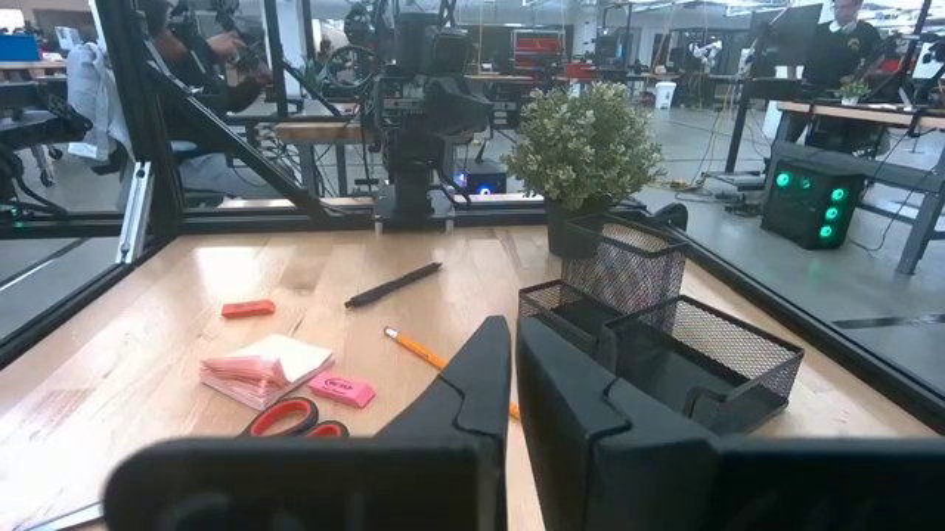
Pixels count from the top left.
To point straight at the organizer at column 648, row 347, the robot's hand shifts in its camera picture down.
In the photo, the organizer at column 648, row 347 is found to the right of the gripper.
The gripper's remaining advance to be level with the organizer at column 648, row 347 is 0.262 m.
